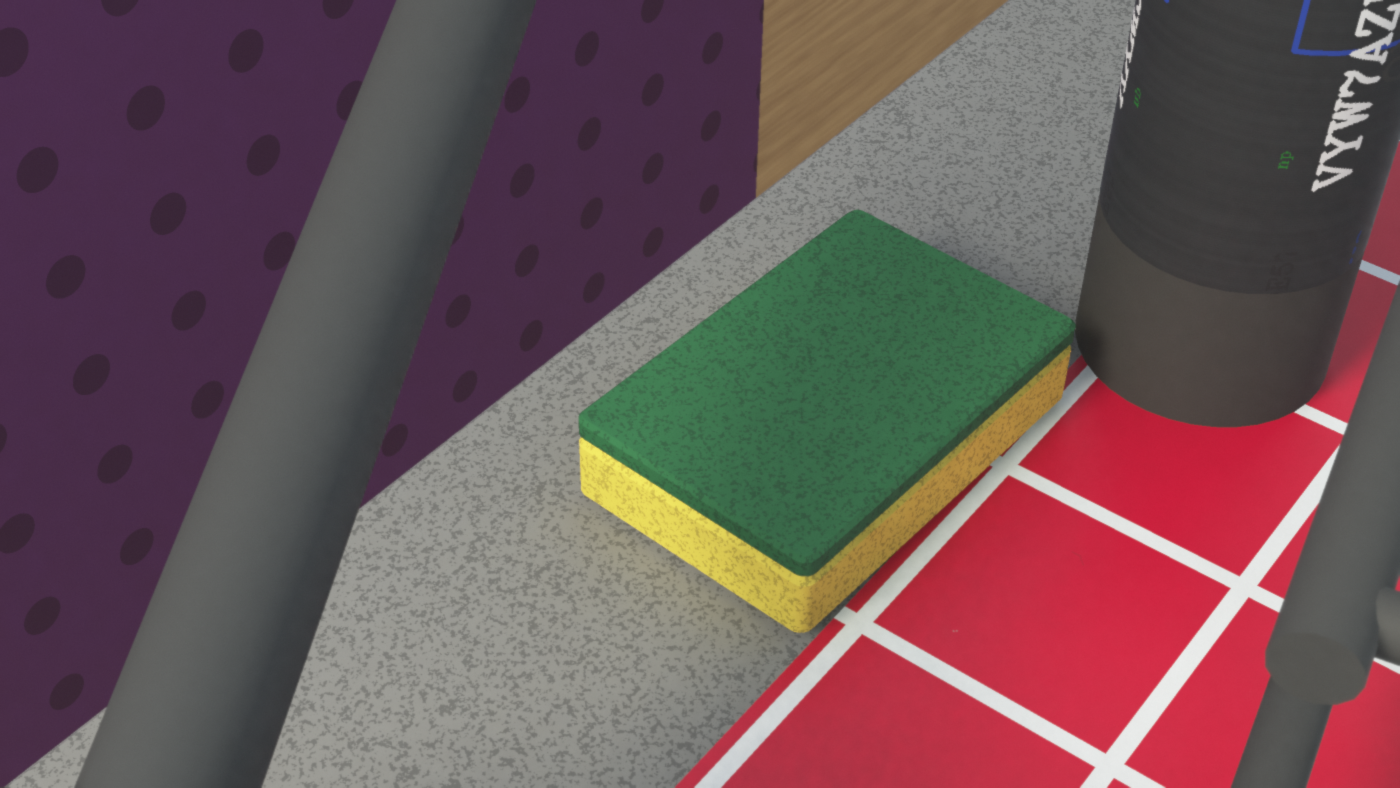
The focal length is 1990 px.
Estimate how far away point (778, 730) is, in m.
0.392
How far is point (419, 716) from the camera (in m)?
0.393
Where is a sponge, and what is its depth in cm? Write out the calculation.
Position in the image: (824, 415)
Edges: (730, 300), (930, 518)
Size in pixels = √((930 - 730)² + (518 - 300)²) = 296 px
Actual size ≈ 6.7 cm
Depth = focal length · actual size / size in pixels = 1990 · 6.7 / 296 = 45.0 cm
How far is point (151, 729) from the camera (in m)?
0.246
